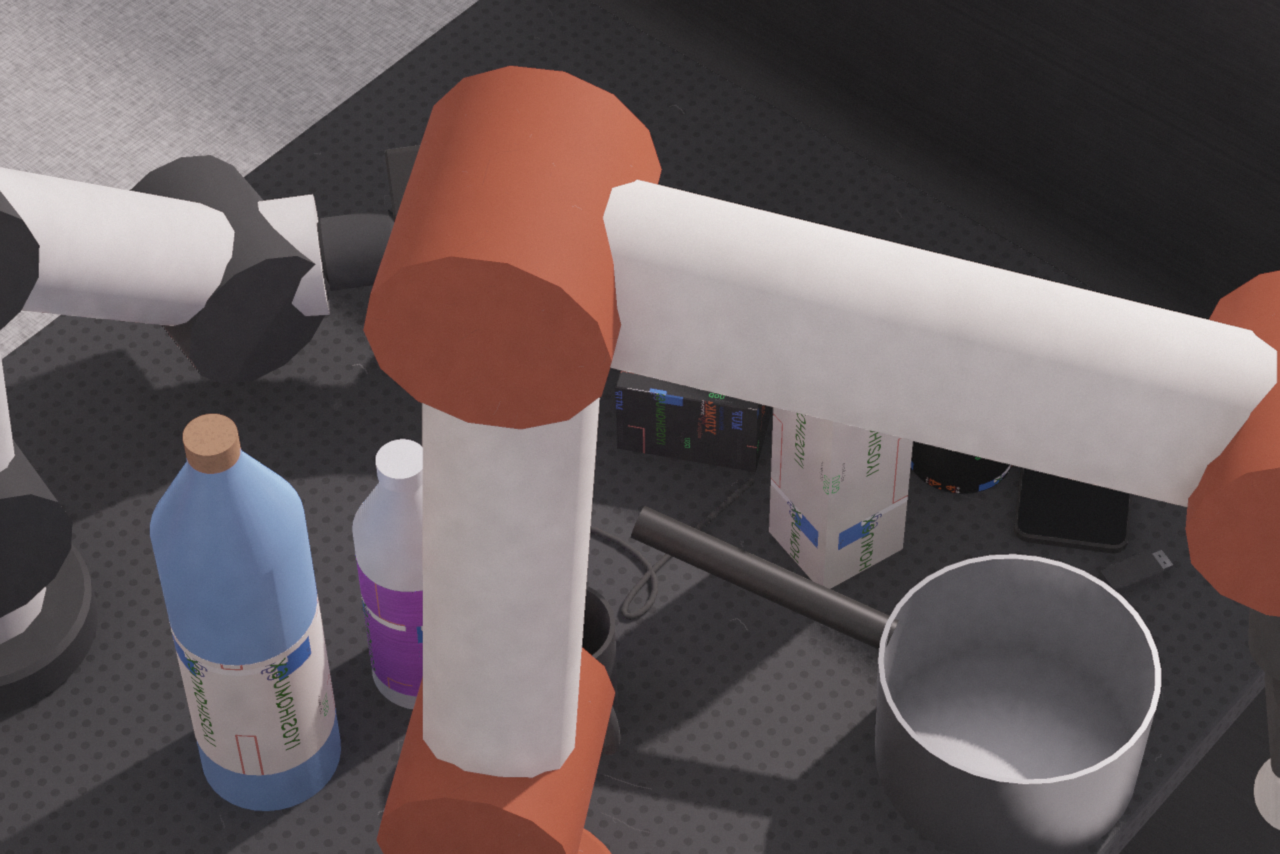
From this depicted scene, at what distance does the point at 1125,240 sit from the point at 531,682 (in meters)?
0.762

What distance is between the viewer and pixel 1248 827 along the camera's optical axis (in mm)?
2412

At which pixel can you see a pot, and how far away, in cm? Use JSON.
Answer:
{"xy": [983, 691], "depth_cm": 185.3}

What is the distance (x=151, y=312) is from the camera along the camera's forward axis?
183.6cm

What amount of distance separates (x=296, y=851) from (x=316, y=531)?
0.823 feet

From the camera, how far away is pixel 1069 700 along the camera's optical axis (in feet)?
6.061

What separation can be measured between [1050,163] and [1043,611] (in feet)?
1.264

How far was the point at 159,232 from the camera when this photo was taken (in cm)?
180.6

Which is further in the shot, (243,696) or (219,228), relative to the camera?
(219,228)

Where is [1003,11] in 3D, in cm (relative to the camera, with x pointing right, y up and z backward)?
(25.2, 28.8, -200.8)

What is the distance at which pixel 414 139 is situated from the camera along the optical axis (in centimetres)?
219.1

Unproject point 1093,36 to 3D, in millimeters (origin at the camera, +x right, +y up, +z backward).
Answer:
(307, 264, -1962)

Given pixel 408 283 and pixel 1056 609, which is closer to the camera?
pixel 408 283

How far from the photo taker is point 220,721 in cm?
173.7

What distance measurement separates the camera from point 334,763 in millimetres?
1818

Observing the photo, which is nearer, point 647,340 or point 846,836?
point 647,340

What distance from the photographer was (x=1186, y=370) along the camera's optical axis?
4.130 feet

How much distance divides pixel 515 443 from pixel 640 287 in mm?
117
